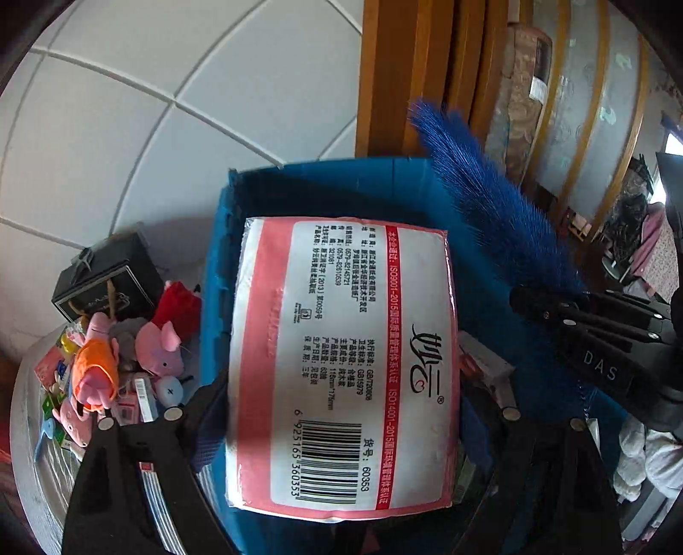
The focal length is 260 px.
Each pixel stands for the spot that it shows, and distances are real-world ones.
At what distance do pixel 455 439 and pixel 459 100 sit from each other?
2.649 feet

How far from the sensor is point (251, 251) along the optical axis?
0.311 ft

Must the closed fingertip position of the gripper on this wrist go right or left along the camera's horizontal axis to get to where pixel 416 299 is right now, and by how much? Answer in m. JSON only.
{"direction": "right", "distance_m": 0.026}

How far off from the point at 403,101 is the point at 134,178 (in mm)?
677

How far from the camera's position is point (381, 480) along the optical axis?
2.65 inches

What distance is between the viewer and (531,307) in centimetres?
12.7

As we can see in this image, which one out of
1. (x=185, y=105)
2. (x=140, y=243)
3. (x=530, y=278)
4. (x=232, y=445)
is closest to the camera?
(x=232, y=445)

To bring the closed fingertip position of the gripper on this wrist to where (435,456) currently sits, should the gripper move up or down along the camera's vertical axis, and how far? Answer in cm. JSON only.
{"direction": "down", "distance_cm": 2.2}

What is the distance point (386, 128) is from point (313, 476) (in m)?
0.70

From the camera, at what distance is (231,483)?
0.07 meters

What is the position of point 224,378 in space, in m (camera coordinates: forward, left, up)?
(0.083, 0.041, -0.032)

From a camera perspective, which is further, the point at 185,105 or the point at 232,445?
the point at 185,105

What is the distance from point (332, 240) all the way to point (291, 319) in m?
0.03

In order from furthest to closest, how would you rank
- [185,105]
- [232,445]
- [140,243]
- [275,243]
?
[140,243] → [185,105] → [275,243] → [232,445]

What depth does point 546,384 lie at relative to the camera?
0.27m

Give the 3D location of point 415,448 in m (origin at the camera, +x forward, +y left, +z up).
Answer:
(0.071, -0.024, -0.052)

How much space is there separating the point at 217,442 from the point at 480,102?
950 millimetres

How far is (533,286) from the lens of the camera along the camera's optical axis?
0.14 m

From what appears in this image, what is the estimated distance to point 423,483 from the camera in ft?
0.22

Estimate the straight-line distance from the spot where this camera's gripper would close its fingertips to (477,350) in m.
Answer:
0.34

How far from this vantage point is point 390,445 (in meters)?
0.07

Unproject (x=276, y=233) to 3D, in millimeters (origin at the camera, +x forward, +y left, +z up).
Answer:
(96, 24, 21)

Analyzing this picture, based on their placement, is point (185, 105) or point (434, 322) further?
point (185, 105)

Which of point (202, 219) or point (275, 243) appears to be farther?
point (202, 219)

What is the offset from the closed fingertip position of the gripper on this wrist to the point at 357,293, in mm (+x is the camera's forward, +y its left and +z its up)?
(-44, -6, 33)

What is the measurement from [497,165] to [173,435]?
3.577 feet

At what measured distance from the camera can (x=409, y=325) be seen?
0.08m
